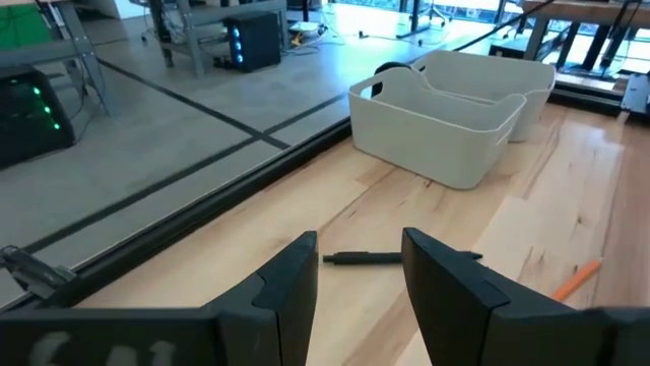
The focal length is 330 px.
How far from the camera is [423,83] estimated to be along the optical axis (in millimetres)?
493

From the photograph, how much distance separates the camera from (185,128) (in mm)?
2267

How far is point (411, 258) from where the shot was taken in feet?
0.313

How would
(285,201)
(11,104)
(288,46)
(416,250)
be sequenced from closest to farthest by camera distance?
(416,250), (285,201), (11,104), (288,46)

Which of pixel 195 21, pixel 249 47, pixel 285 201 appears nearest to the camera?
pixel 285 201

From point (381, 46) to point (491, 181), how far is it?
3.743 m

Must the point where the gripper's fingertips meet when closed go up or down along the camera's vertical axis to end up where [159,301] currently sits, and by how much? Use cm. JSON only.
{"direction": "down", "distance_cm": 7.6}

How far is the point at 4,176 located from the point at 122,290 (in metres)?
2.310

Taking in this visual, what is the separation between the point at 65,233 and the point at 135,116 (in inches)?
48.68

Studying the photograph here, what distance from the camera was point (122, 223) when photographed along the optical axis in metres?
1.531

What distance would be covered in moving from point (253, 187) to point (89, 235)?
1.489 m

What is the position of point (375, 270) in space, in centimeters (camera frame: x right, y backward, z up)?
(4.2, -29.4, -7.6)

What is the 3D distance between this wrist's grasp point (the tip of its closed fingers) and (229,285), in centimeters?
20.7

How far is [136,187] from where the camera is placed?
1744mm

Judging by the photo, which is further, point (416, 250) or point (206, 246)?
point (206, 246)

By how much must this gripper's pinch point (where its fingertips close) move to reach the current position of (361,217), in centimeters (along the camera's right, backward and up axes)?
(2.5, -24.1, -1.4)

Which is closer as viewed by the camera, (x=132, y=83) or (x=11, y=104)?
(x=11, y=104)

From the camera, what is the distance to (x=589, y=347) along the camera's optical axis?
38 mm

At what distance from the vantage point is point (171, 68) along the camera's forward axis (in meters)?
3.298

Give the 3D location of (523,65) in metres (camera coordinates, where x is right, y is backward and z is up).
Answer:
(0.308, -0.514, 0.190)

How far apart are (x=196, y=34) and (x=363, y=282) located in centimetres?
320.4

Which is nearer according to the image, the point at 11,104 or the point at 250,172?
the point at 250,172

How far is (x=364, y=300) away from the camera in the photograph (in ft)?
0.885

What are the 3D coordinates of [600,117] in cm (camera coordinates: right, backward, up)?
(44.8, -53.6, 11.3)

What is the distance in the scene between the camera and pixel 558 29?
2.858 metres

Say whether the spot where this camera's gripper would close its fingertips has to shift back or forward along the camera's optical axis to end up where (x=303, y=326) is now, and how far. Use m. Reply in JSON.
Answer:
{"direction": "back", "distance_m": 0.030}

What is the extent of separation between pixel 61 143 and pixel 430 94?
8.193ft
